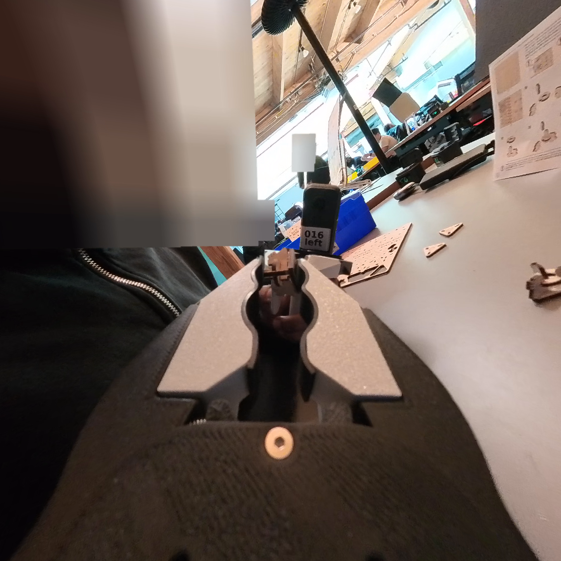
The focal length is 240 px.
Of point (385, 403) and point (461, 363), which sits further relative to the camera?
point (461, 363)

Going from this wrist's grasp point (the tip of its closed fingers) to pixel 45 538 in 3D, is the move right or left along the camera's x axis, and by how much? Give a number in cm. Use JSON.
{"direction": "left", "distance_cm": 4.1}

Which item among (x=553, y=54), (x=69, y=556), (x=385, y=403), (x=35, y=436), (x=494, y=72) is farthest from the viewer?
(x=494, y=72)

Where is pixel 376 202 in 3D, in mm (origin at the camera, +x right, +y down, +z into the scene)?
(358, -292, 880)

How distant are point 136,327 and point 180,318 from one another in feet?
0.384

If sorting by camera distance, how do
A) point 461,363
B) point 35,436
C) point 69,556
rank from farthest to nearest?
point 461,363 > point 35,436 > point 69,556

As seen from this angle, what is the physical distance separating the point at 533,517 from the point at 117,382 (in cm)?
16.6

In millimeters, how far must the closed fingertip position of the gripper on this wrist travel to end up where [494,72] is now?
475

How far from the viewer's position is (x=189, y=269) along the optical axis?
0.311 metres

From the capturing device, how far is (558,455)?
0.345ft

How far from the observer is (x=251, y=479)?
4.5 cm

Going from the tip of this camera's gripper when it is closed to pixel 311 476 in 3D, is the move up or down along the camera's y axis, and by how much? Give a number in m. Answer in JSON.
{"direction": "down", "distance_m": 0.052}

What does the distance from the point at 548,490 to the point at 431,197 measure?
0.562 metres

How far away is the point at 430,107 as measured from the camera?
235.6 cm

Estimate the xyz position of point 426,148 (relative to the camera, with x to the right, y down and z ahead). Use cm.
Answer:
(181.1, -164.0, 292.6)

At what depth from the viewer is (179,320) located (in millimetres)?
86

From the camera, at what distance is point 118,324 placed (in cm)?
16.9

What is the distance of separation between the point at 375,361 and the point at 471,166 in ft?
2.135

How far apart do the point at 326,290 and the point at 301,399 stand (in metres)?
0.183

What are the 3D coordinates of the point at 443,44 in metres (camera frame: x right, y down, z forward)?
(3.341, -4.815, 4.810)

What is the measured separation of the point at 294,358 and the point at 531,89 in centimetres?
47.3

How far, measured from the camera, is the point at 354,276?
1.420ft

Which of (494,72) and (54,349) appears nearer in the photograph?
(54,349)

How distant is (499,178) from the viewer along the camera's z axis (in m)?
0.379

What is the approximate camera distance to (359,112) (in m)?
1.556

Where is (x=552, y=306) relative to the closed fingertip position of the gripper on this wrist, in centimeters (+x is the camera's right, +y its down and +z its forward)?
(18.6, 3.2, 0.9)

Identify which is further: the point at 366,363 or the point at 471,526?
the point at 366,363
